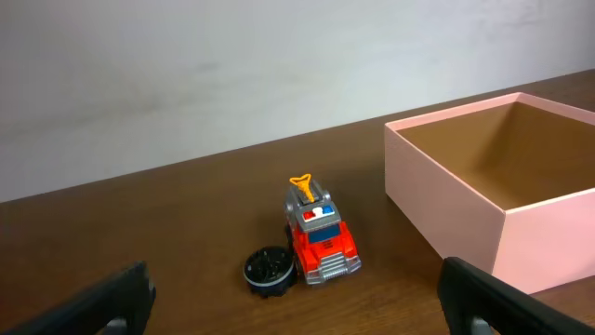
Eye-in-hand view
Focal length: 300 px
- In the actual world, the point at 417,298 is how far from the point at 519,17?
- 65.4 cm
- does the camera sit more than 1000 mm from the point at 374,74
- Nope
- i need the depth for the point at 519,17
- 61.9 cm
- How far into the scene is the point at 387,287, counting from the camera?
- 28.7 cm
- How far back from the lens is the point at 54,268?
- 38.6 cm
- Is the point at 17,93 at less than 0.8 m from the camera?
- Yep
